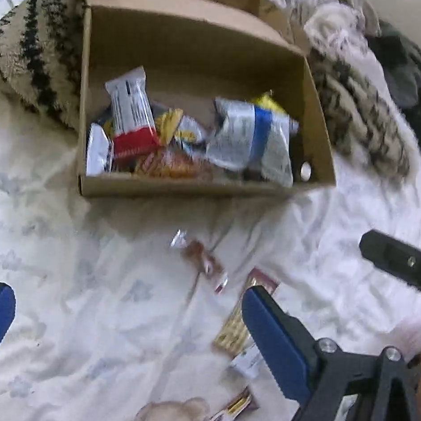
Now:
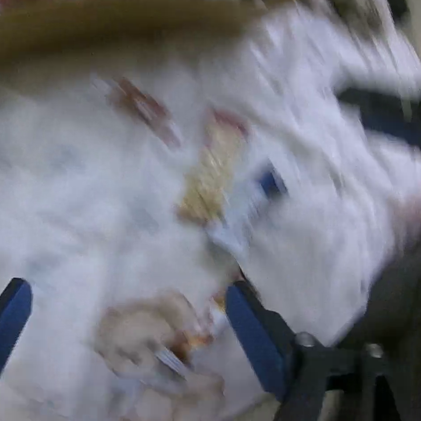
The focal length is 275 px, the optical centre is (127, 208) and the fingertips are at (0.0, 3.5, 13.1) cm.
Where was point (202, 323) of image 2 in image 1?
out of view
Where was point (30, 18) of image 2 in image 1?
[140, 182]
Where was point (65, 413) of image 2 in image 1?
out of view
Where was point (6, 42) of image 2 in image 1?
[115, 189]
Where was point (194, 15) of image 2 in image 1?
[257, 192]
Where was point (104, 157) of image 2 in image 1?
[171, 296]
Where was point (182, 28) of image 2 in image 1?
[246, 196]
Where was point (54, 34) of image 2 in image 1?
[153, 191]
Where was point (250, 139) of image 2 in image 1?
[277, 293]
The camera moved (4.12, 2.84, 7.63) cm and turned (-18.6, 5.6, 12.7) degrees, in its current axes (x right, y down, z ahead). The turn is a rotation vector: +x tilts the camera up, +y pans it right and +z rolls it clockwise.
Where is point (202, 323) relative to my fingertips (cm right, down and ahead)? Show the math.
Match in image 1: out of view, so can't triangulate
Estimated depth ≈ 17.9 cm
Right of the camera ≈ 5.4 cm
Down from the camera ≈ 8.3 cm
From the fingertips = (right, down, depth) - fingertips = (5.4, 8.3, 17.9) - (0.0, 3.5, 13.1) = (5.4, 4.8, 4.8) cm
Would closing now pinch that exact spot? no
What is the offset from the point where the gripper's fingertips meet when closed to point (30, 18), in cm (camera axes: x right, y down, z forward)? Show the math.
Match in image 1: (140, 182)
Lens distortion: too large to triangulate
Estimated depth ≈ 13.5 cm
Right of the camera ≈ -6.2 cm
Down from the camera ≈ -12.0 cm
From the fingertips = (right, down, depth) - fingertips = (-6.2, -12.0, 13.5) - (0.0, 3.5, 13.1) = (-6.2, -15.5, 0.4) cm
Would closing now pinch that exact spot? no
